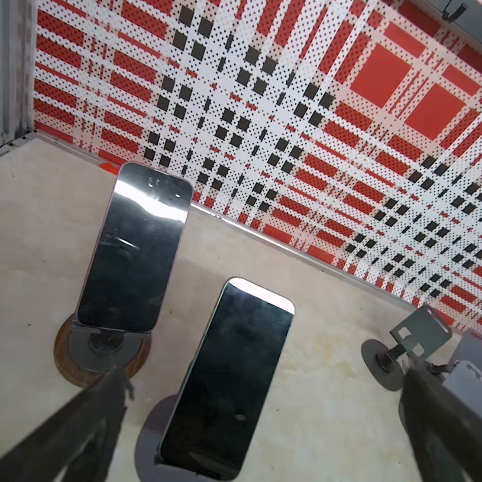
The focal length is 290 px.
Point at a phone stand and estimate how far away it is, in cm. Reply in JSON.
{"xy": [420, 334], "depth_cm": 47.1}
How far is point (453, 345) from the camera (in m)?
0.65
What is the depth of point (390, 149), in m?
0.54
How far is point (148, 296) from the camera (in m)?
0.29
